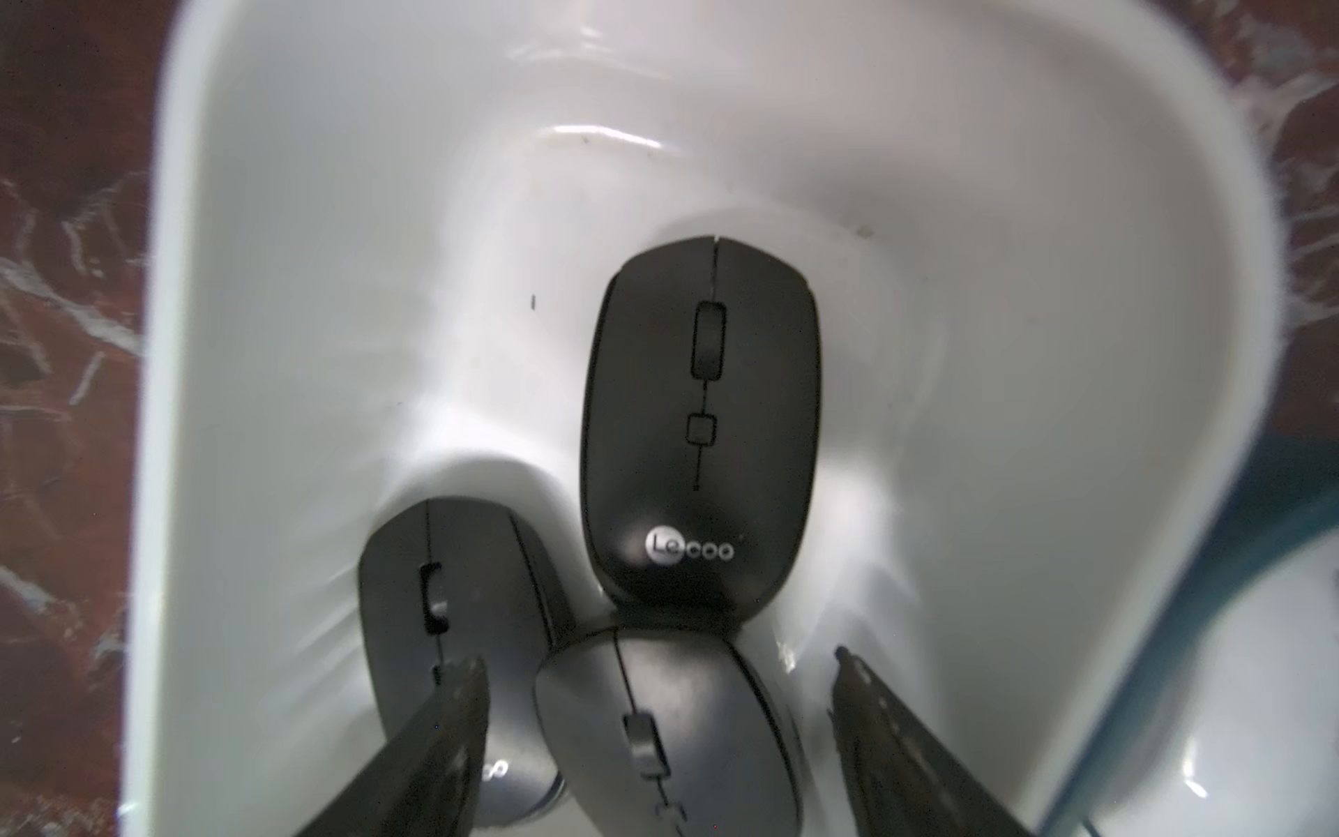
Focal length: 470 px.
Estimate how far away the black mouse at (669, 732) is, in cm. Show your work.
Actual size ≈ 5.5 cm
Endpoints: (543, 732), (775, 732)
Apparent size = 775 - 543 = 232 px
Distance = focal length * actual size / apparent size = 470 * 5.5 / 232 = 11.1 cm
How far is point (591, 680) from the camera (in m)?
0.105
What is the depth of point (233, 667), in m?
0.109
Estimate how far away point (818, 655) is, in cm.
14.5
